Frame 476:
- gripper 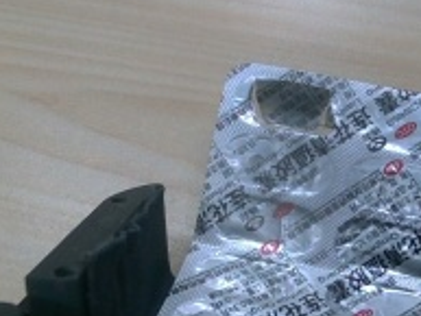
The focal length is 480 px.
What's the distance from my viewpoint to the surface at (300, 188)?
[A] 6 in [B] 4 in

B

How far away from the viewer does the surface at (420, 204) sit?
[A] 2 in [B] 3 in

B

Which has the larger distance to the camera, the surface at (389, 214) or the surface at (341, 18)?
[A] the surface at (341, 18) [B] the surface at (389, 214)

A

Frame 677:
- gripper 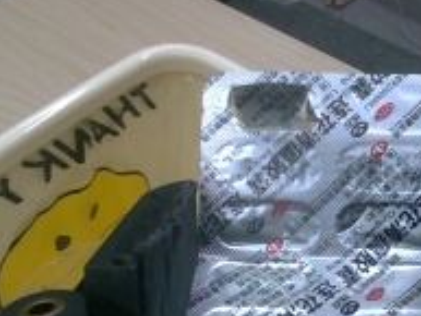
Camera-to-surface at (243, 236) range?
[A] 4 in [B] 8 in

A

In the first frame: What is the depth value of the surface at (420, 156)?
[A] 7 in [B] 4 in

B

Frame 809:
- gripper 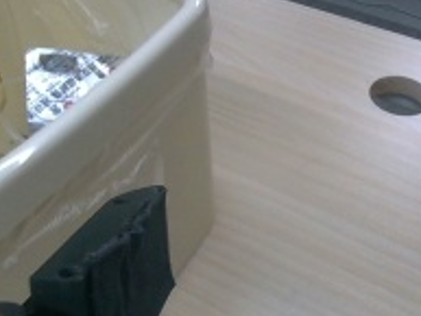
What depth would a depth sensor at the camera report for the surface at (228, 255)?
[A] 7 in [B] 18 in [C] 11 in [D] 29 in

C

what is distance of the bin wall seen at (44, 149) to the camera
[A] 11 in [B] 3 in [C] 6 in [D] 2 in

C

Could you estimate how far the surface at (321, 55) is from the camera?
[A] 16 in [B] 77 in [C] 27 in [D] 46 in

A

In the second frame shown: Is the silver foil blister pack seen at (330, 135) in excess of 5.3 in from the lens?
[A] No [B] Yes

A

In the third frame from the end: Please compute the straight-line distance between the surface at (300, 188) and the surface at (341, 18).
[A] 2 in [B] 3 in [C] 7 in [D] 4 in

B

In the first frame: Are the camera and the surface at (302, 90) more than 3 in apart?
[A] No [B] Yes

B

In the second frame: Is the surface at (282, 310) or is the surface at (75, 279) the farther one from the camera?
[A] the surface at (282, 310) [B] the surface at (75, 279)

B

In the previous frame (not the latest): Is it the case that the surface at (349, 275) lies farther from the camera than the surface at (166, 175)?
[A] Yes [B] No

B

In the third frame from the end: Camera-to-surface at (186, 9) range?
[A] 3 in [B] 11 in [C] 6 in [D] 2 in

C

